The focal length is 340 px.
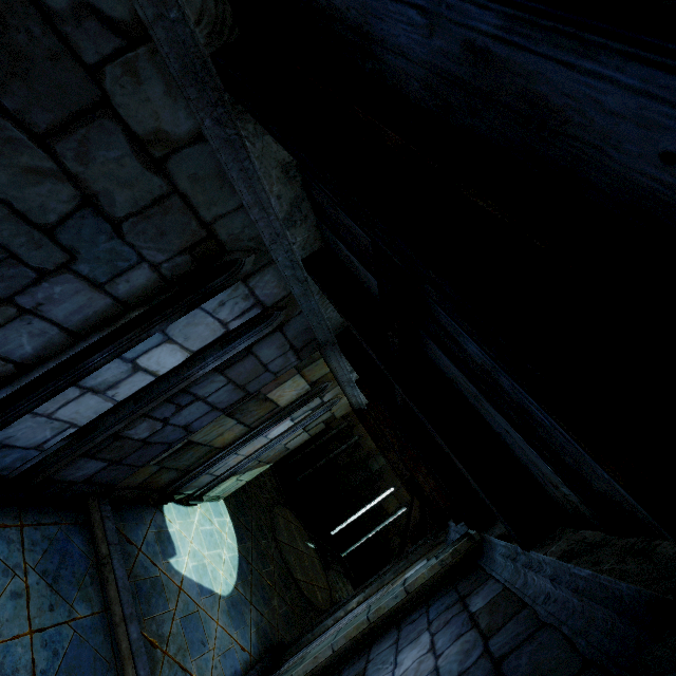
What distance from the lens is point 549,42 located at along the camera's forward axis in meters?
0.67

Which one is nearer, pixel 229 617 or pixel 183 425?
pixel 183 425

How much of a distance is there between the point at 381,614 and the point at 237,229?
3962 millimetres

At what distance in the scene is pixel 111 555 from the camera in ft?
14.2

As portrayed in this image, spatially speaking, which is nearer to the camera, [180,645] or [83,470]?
[83,470]

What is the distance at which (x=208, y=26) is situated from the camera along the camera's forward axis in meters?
1.76

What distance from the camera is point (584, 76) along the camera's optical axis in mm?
654

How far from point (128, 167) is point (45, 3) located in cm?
75

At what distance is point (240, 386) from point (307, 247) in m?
2.36

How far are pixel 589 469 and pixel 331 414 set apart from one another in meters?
6.51

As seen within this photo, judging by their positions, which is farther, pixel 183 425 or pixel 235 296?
pixel 183 425

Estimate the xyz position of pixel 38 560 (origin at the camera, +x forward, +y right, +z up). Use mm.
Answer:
(3666, -3248, -2412)

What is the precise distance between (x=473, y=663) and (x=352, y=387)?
5.27 metres

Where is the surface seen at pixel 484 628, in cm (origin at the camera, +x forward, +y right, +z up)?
(192, 83, -165)

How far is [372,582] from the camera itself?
6.41m

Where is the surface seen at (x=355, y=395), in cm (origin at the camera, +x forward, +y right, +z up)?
(743, 38, -126)

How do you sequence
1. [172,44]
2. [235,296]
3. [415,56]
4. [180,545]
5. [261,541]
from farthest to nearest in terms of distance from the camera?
[261,541] > [180,545] > [235,296] > [172,44] > [415,56]

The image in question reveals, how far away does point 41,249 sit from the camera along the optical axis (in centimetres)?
221

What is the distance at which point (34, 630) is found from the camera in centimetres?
326

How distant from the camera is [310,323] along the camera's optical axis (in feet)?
14.8

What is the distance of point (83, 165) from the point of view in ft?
6.61

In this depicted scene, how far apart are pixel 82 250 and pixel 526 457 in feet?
10.5

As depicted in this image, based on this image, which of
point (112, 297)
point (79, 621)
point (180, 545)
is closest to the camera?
point (112, 297)
